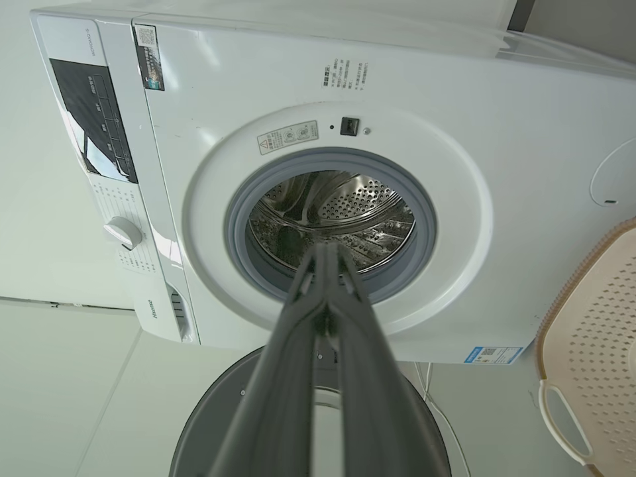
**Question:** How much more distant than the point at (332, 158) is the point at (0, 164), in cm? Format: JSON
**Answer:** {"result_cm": 70.6}

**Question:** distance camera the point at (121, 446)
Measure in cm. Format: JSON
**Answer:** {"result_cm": 109.6}

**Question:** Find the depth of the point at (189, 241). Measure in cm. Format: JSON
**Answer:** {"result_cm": 53.7}

